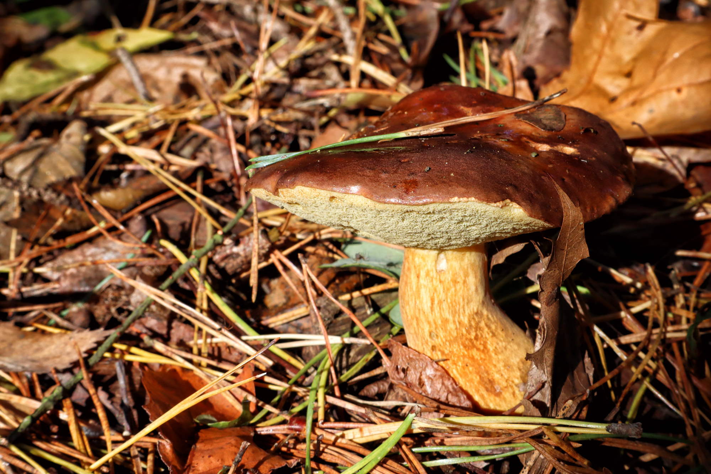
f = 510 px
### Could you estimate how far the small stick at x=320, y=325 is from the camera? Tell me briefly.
I'd estimate 13.9 cm.

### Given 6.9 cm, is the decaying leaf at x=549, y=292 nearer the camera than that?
No

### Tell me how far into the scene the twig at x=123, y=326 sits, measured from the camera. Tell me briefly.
Roughly 14.3 cm.

